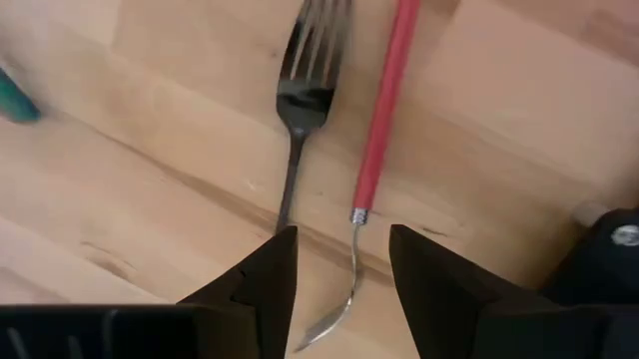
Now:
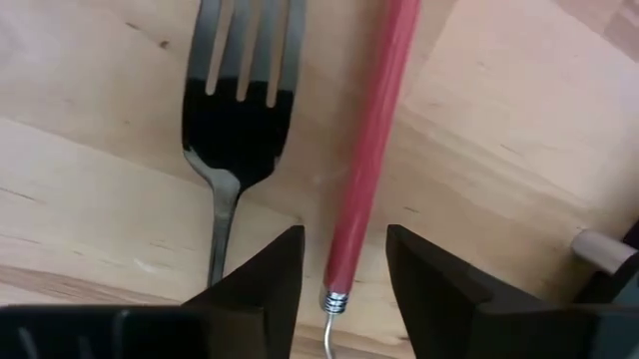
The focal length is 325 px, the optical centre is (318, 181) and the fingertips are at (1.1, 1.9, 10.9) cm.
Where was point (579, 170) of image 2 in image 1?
[572, 148]
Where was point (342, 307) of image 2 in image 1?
[365, 220]
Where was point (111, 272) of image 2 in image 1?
[233, 186]
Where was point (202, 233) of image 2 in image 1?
[281, 166]
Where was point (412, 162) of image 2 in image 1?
[424, 130]
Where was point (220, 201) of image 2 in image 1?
[293, 145]
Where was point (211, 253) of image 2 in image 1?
[286, 179]
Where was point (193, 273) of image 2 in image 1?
[275, 191]
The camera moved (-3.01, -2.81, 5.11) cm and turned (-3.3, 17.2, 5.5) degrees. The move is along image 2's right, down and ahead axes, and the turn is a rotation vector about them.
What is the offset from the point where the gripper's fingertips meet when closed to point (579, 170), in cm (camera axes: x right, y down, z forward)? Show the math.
In image 1: (572, 148)
Lens distortion: small
Corrected for the turn = (572, 148) rotated by (3.3, -17.2, -5.5) degrees = (439, 119)
Disparity in x = 439 - 579 = -140 px
Pixels from centre = 439 - 318 = 121 px
Depth = (focal length * move right - pixels from centre * move ahead) / disparity = (325 * (-3.01) - 121 * 5.11) / (-140) = (-978.25 - 618.31) / (-140) = -1596.56 / (-140) = 11.4 cm
Right of the camera = (x - centre x) * depth / focal length = (579 - 318) * 11.4 / 325 = 9.2 cm
Down from the camera = (y - centre y) * depth / focal length = (170 - 181) * 11.4 / 325 = -0.4 cm
From the fingertips = (right, down, depth) - fingertips = (9.2, -0.4, 11.4) - (1.1, 1.9, 10.9) = (8.1, -2.3, 0.5) cm
Would closing now pinch that exact spot? no
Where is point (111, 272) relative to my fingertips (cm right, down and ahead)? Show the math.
In image 1: (233, 186)
Lens distortion: small
Corrected for the turn = (233, 186) rotated by (3.3, -17.2, -5.5) degrees = (116, 181)
Disparity in y = 181 - 272 = -91 px
Pixels from centre = 181 - 181 = 0 px
Depth = (focal length * move down - pixels from centre * move ahead) / disparity = (325 * (-2.81) - 0 * 5.11) / (-91) = (-913.25 - 0) / (-91) = -913.25 / (-91) = 10.0 cm
Right of the camera: about -6.5 cm
Down from the camera: about 2.9 cm
From the fingertips = (right, down, depth) - fingertips = (-6.5, 2.9, 10.0) - (1.1, 1.9, 10.9) = (-7.6, 1.0, -0.9) cm
Would closing now pinch that exact spot? no
